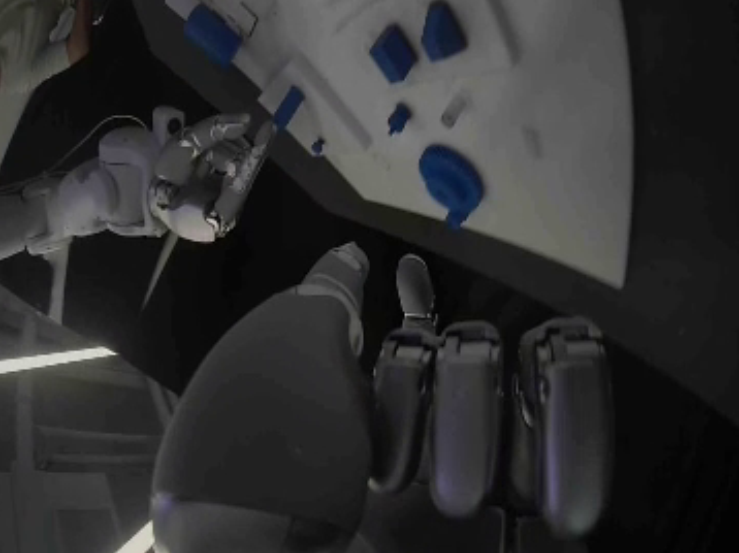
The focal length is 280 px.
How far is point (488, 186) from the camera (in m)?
0.208
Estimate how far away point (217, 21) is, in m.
0.197
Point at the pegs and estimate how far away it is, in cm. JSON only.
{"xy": [442, 36], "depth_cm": 9.9}
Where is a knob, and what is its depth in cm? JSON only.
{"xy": [451, 182], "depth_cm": 21.4}
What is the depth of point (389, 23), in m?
0.121
